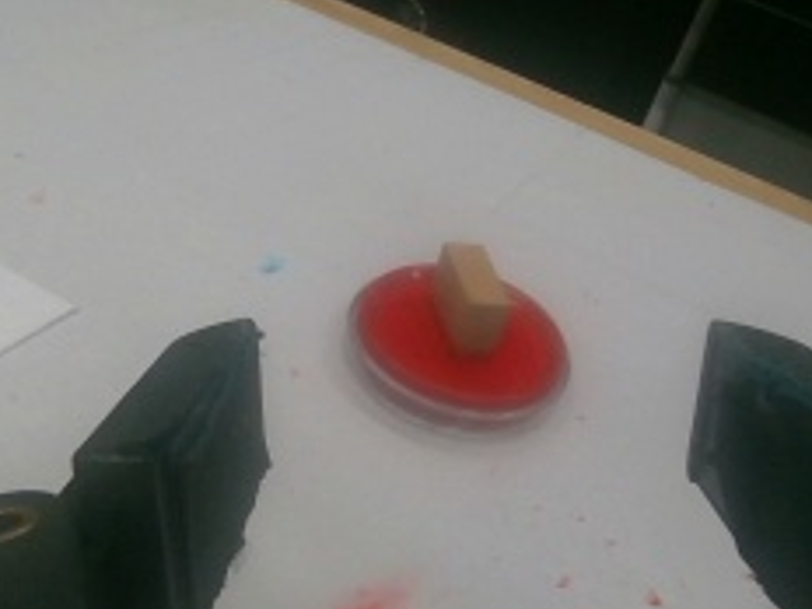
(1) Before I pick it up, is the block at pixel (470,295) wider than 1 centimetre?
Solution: yes
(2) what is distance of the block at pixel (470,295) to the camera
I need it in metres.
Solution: 0.243 metres
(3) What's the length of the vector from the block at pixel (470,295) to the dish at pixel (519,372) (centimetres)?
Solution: 3.3 centimetres
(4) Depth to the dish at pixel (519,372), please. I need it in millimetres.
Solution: 257 millimetres
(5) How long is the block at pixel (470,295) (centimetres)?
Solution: 4.0 centimetres
